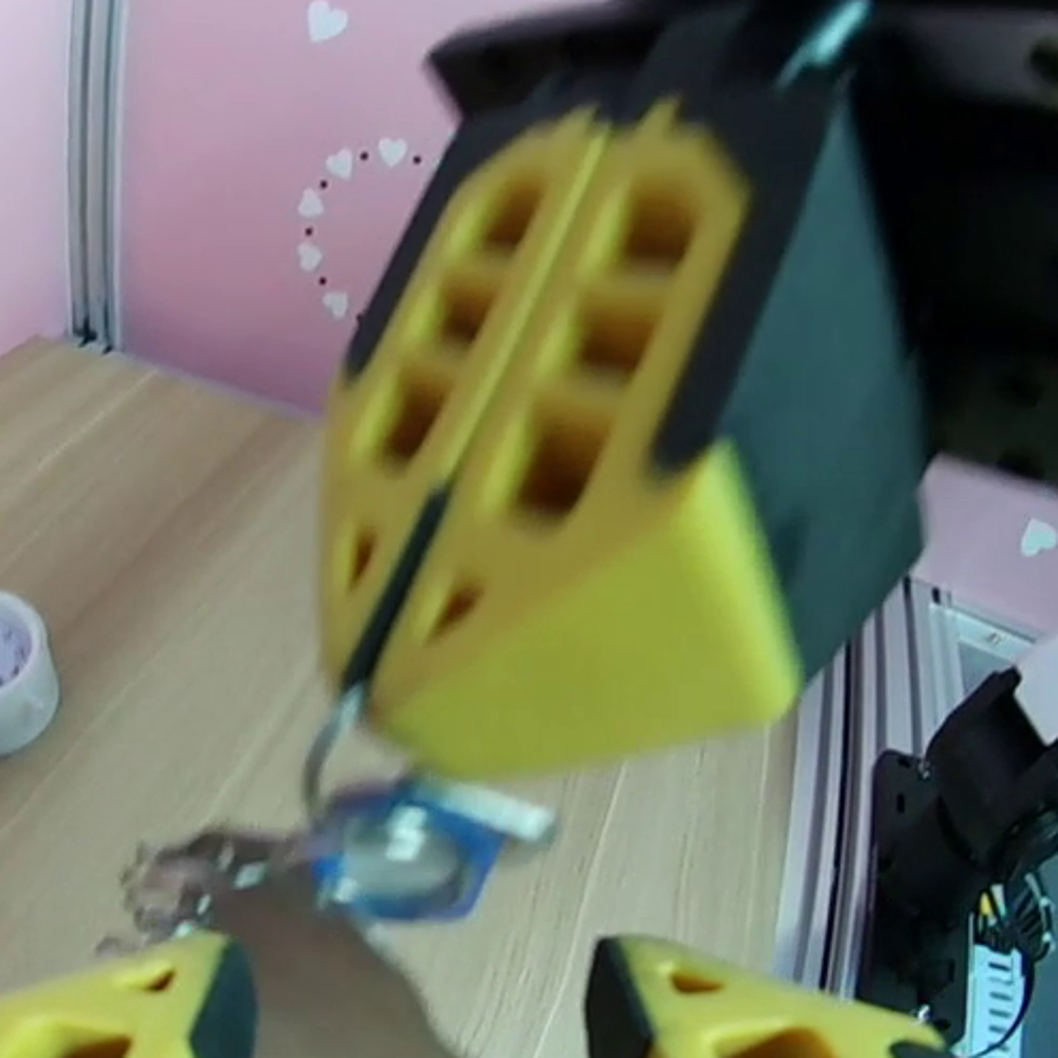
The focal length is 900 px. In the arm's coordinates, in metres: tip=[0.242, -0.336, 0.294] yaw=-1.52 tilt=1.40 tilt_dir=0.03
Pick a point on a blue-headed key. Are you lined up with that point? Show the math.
Blue-headed key: at (408, 864)
Spot straight below the gripper: (440, 971)
Error right in the image ≈ -0.005 m
Error up in the image ≈ 0.006 m
Image right, in the arm's axes = (cos(yaw), sin(yaw)) = (cos(-1.52), sin(-1.52)) = (0.051, -0.999)
Image up, in the arm's axes = (-sin(yaw), cos(yaw)) = (0.999, 0.051)
Move = error right · image right + error up · image up = -0.005 · (0.051, -0.999) + 0.006 · (0.999, 0.051) = (0.006, 0.005) m
Target = tip + move = (0.242, -0.336) + (0.006, 0.005) = (0.248, -0.331) m
Distance to move = √(0.006² + 0.005²) = 0.008 m
Lined up (within 0.02 m)? 0.008 < 0.02, so yes
